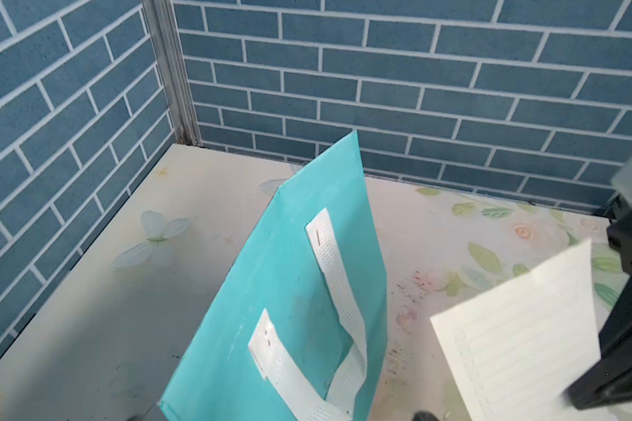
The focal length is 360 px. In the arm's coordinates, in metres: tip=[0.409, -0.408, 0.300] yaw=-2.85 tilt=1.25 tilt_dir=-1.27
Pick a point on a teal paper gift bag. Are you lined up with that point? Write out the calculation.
Teal paper gift bag: pixel (278, 370)
Where the gripper would land if lowered vertically: below the image
Gap right in the image ≈ -0.006 m
Gap up in the image ≈ 0.057 m
Image right, in the arm's axes = (cos(yaw), sin(yaw)) = (cos(-2.85), sin(-2.85)) = (-0.958, -0.287)
Image up, in the arm's axes = (-sin(yaw), cos(yaw)) = (0.287, -0.958)
Move = gap right × image right + gap up × image up = -0.006 × (-0.958, -0.287) + 0.057 × (0.287, -0.958) = (0.022, -0.053) m
Goal = tip + move = (0.409, -0.408) + (0.022, -0.053) = (0.431, -0.461) m
Length of the move = √(0.022² + (-0.053)²) = 0.057 m
Lined up (within 0.02 m)? 0.057 ≥ 0.02, so no
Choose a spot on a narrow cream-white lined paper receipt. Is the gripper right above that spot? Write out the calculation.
Narrow cream-white lined paper receipt: pixel (516, 336)
Where the gripper would land if lowered vertically: below the image
Gap right in the image ≈ 0.106 m
Gap up in the image ≈ 0.047 m
Image right, in the arm's axes = (cos(yaw), sin(yaw)) = (cos(-2.85), sin(-2.85)) = (-0.958, -0.287)
Image up, in the arm's axes = (-sin(yaw), cos(yaw)) = (0.287, -0.958)
Move = gap right × image right + gap up × image up = 0.106 × (-0.958, -0.287) + 0.047 × (0.287, -0.958) = (-0.088, -0.075) m
Goal = tip + move = (0.409, -0.408) + (-0.088, -0.075) = (0.321, -0.483) m
Length of the move = √((-0.088)² + (-0.075)²) = 0.116 m
Lined up (within 0.02 m)? 0.116 ≥ 0.02, so no
